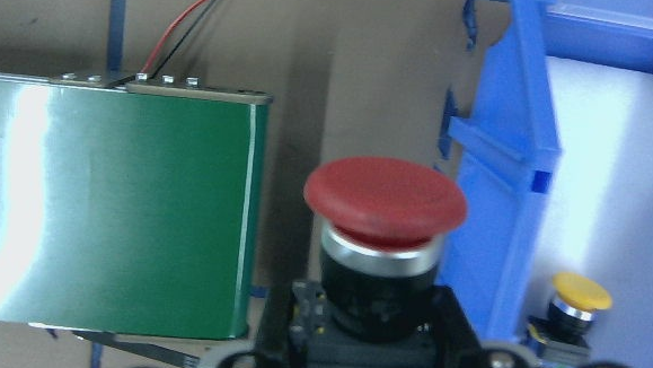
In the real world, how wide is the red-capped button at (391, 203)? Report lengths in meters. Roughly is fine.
Around 0.04 m, I'd say.

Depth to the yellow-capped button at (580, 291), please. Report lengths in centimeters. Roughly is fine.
The depth is 35 cm.

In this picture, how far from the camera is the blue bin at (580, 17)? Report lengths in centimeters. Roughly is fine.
Somewhere near 30 cm.

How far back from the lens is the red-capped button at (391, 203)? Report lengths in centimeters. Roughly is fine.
Close to 13 cm.

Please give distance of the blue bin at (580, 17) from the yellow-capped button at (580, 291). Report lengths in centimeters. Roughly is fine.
Looks like 18 cm.

